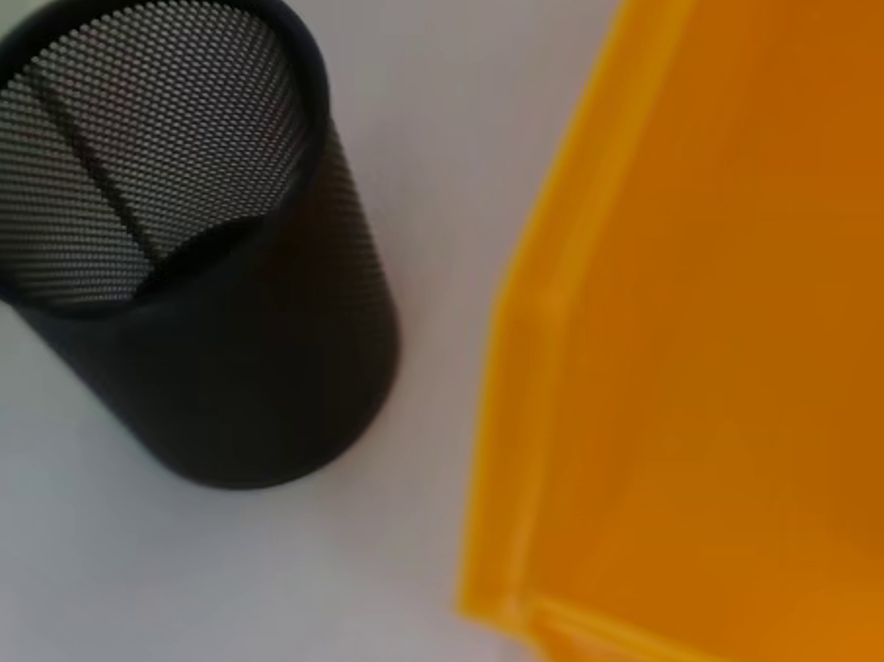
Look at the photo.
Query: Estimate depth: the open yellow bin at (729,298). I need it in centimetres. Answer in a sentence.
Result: In camera coordinates, the open yellow bin at (729,298) has a depth of 29.3 cm.
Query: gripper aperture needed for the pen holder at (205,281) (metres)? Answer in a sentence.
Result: The physical width of the pen holder at (205,281) comes out to 0.076 m.
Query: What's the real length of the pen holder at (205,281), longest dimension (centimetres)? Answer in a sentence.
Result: In the real world, the longest dimension of the pen holder at (205,281) is about 12.4 cm.
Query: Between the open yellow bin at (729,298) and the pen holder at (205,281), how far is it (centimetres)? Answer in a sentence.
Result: As the crow flies, the pen holder at (205,281) to the open yellow bin at (729,298) is 14.7 cm.
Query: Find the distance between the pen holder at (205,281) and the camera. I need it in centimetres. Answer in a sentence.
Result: From the lens, the pen holder at (205,281) is about 21.6 cm away.
